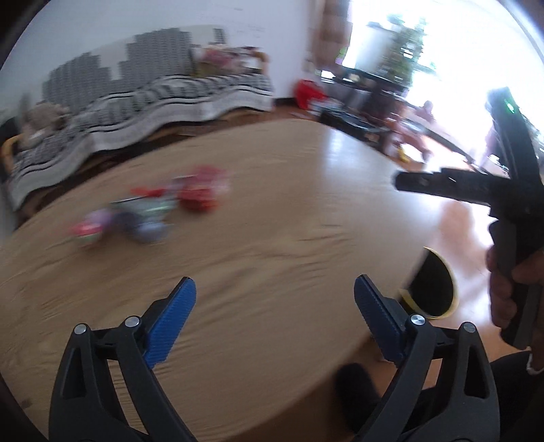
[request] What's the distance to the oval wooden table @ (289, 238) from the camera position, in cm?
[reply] It's roughly 28.2 cm from the lens.
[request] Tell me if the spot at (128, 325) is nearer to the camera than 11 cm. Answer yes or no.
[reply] yes
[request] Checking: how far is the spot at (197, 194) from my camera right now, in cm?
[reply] It's 29.4 cm away.
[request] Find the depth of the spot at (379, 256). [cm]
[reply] About 26.9 cm.
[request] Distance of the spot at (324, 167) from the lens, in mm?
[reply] Somewhere near 418 mm.
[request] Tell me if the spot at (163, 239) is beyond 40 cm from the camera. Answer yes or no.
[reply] no
